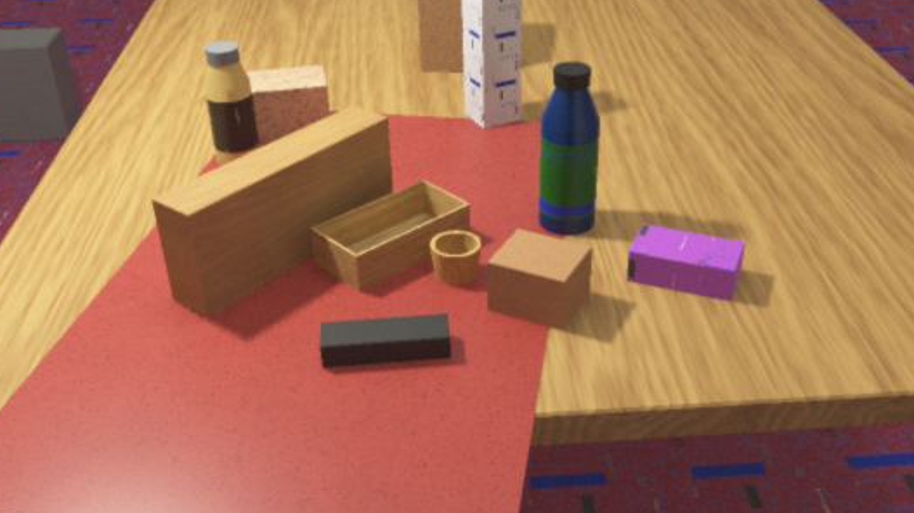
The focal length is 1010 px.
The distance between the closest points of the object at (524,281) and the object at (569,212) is 7.3 centimeters.
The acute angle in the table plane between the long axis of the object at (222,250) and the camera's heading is 40°.
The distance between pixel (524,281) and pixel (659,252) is 11.9 centimeters.
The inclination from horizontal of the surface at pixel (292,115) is 90°.
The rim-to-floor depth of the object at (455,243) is 2.2 centimeters.
